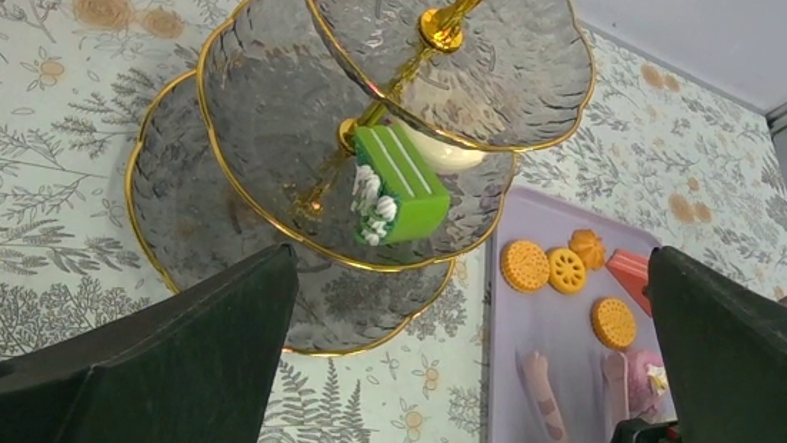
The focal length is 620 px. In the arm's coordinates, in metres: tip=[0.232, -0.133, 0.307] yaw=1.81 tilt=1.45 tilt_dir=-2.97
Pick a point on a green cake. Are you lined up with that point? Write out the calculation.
Green cake: at (400, 180)
Going straight down, the gripper lands at: (222, 441)
Error right in the image ≈ 0.038 m
Error up in the image ≈ 0.115 m
Image right, in the arm's axes = (cos(yaw), sin(yaw)) = (cos(1.81), sin(1.81)) = (-0.237, 0.972)
Image up, in the arm's axes = (-sin(yaw), cos(yaw)) = (-0.972, -0.237)
Move = error right * image right + error up * image up = 0.038 * (-0.237, 0.972) + 0.115 * (-0.972, -0.237) = (-0.121, 0.010) m
New position = tip + move = (0.232, -0.133) + (-0.121, 0.010) = (0.111, -0.123) m
Distance to move = sqrt((-0.121)^2 + 0.010^2) = 0.121 m
Lined up (within 0.02 m)? 0.121 >= 0.02, so no
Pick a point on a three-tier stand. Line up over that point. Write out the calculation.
Three-tier stand: at (503, 76)
Going straight down, the gripper lands at: (222, 441)
Error right in the image ≈ 0.062 m
Error up in the image ≈ 0.149 m
Image right, in the arm's axes = (cos(yaw), sin(yaw)) = (cos(1.81), sin(1.81)) = (-0.237, 0.972)
Image up, in the arm's axes = (-sin(yaw), cos(yaw)) = (-0.972, -0.237)
Move = error right * image right + error up * image up = 0.062 * (-0.237, 0.972) + 0.149 * (-0.972, -0.237) = (-0.160, 0.025) m
New position = tip + move = (0.232, -0.133) + (-0.160, 0.025) = (0.072, -0.108) m
Distance to move = sqrt((-0.160)^2 + 0.025^2) = 0.162 m
Lined up before the move (within 0.02 m)? 0.162 >= 0.02, so no
